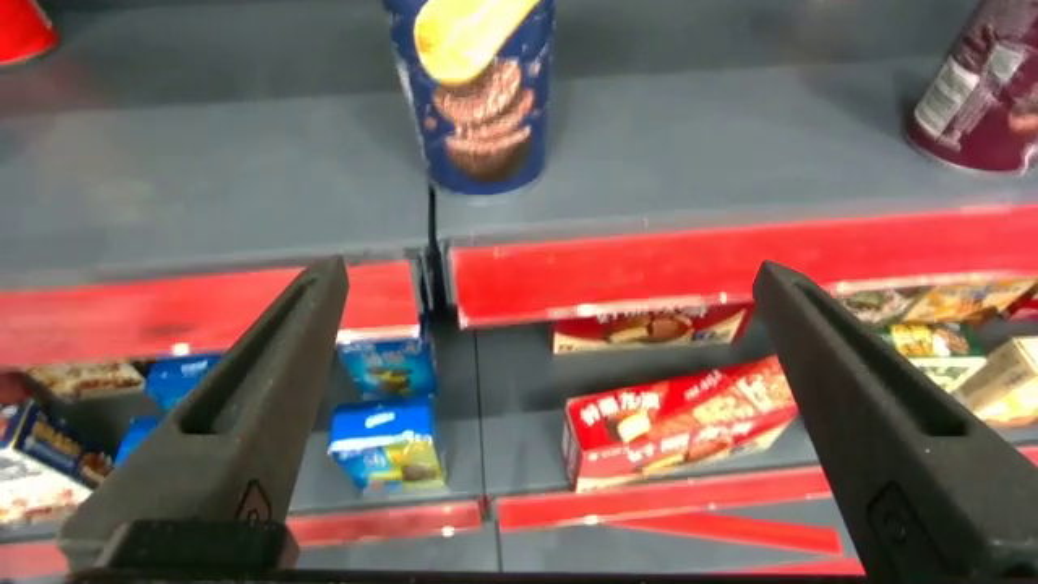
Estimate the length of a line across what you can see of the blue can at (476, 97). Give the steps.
True size ≈ 6.3 cm
Edges: (407, 97), (547, 97)
Apparent size = 547 - 407 = 140 px
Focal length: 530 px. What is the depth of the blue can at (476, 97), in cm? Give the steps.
Depth = focal length · true size / apparent size = 530 · 6.3 / 140 = 23.9 cm
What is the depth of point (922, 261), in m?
0.282
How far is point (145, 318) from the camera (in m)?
0.253
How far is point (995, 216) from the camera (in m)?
0.268
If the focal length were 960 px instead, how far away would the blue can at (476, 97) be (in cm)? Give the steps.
Depth = focal length · true size / apparent size = 960 · 6.3 / 140 = 43.2 cm
